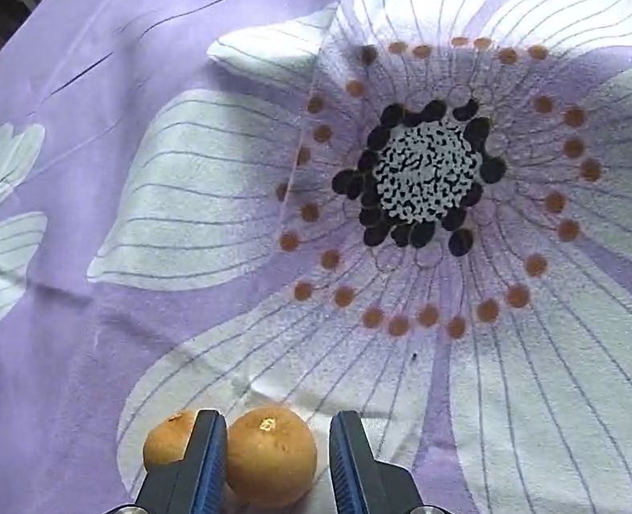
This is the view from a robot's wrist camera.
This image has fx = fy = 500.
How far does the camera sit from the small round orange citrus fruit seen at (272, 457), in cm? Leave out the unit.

11.7

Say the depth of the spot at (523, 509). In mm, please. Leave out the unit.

110

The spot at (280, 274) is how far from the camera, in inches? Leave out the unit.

6.3

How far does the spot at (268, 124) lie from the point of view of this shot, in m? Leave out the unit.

0.172

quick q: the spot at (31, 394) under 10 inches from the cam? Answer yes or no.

Yes.

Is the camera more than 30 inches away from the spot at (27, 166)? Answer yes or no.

No.

